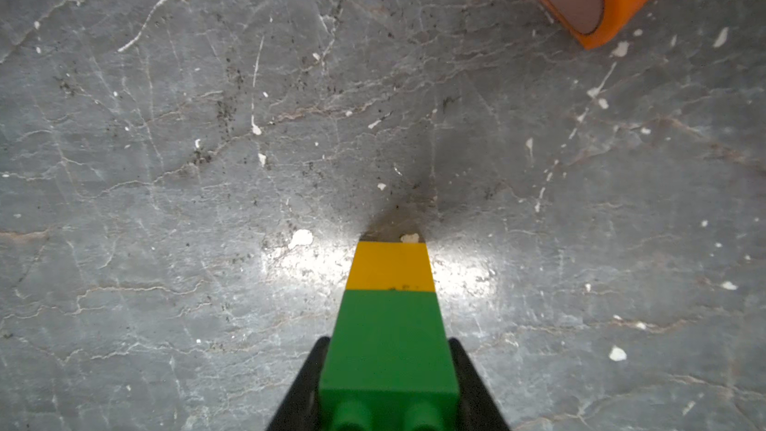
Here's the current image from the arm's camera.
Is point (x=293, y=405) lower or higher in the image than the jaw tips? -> Point (x=293, y=405) is lower in the image.
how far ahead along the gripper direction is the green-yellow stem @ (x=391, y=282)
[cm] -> Measured along the approach axis, the fingertips are short of the green-yellow stem @ (x=391, y=282) by 2.1 cm.
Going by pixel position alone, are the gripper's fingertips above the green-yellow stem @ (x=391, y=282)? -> No.
